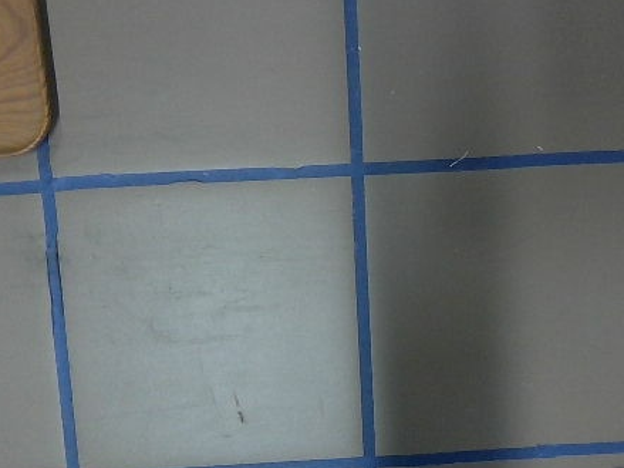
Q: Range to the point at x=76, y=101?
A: ~520 mm.
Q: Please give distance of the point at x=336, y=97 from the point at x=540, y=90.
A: ~159 mm.
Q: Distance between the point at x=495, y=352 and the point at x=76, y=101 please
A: ~383 mm.
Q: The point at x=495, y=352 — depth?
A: ~523 mm.
